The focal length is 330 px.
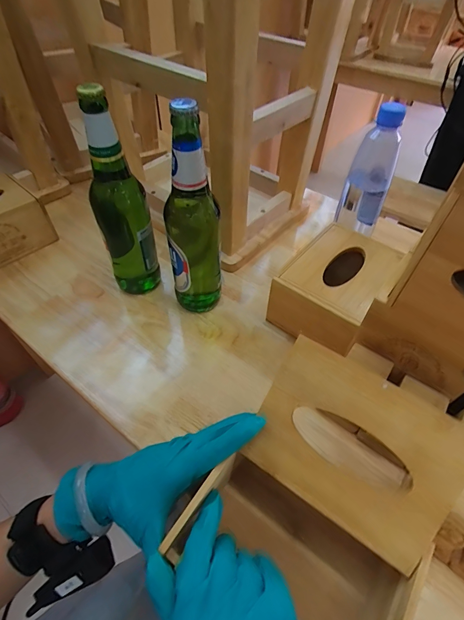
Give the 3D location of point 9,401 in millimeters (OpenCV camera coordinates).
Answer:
(-713, 292, 1056)

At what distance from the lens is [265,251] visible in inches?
22.47

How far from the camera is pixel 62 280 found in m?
0.513

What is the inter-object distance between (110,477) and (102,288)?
0.924ft

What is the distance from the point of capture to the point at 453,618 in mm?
277

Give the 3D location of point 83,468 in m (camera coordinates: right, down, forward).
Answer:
(-0.145, 0.155, 0.322)

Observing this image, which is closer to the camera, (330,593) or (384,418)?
(384,418)

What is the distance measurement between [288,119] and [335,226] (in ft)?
0.544

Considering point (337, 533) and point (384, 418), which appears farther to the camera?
point (337, 533)

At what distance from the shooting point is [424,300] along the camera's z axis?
0.923ft

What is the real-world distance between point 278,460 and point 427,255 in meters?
0.203

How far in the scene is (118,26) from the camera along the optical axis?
593mm

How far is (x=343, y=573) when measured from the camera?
0.286 m

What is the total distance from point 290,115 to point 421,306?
336 mm

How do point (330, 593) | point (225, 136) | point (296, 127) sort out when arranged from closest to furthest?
1. point (330, 593)
2. point (225, 136)
3. point (296, 127)

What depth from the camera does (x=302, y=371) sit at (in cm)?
27.2

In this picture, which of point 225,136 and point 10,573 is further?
point 225,136

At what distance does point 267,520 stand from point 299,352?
6.81 inches

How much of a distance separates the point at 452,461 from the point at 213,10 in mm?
420

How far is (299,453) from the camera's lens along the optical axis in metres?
0.271

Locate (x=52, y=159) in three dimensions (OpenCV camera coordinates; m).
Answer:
(-0.378, -0.316, 0.695)

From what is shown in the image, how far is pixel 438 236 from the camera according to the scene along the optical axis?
0.802ft

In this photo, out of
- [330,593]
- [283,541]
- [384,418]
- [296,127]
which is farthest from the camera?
[296,127]
